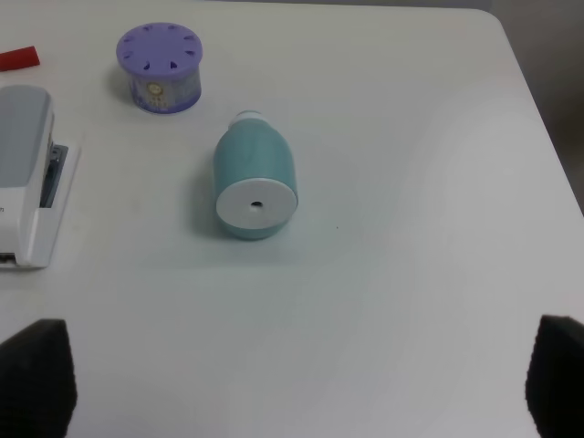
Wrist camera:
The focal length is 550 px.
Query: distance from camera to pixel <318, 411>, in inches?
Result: 14.4 inches
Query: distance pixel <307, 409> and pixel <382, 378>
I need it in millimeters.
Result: 57 millimeters
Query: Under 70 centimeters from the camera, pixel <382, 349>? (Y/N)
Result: Y
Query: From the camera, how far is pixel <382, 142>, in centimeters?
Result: 51.6 centimeters
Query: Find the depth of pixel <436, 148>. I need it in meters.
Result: 0.516 meters
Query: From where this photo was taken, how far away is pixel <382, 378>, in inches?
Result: 15.0 inches
